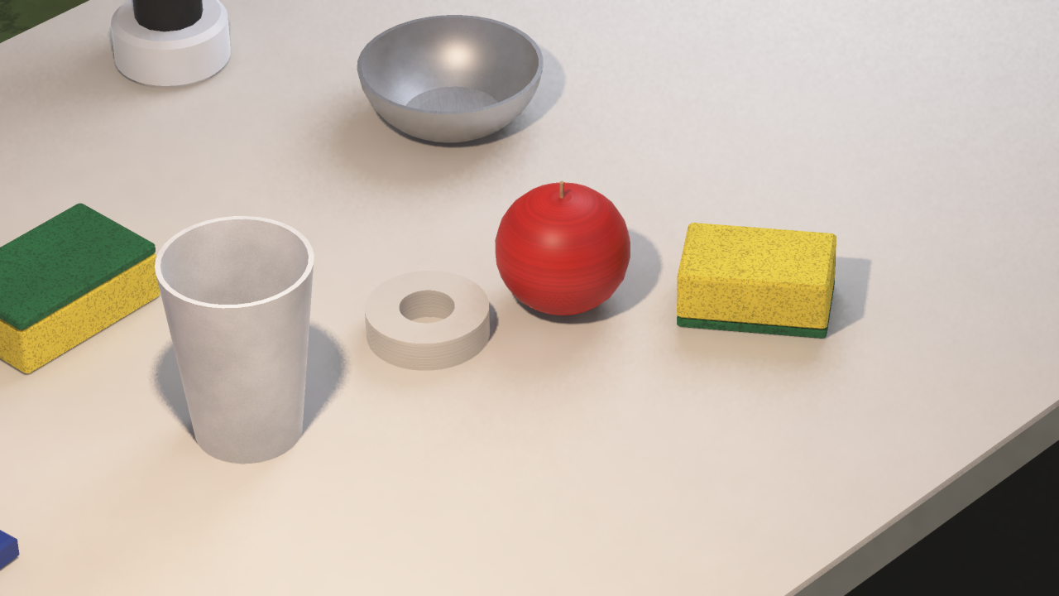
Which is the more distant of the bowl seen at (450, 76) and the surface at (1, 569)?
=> The bowl seen at (450, 76).
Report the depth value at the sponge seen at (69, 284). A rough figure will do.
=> 1.9 meters.
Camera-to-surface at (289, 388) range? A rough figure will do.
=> 1.8 meters.
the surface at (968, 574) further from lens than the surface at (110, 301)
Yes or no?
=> Yes.
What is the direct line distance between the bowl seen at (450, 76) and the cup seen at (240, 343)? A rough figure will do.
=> 0.4 meters.
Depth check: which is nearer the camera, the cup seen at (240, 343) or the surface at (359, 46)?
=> The cup seen at (240, 343).
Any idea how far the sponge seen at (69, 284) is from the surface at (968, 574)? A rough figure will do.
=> 1.1 meters.
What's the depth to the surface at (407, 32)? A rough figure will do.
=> 2.1 meters.
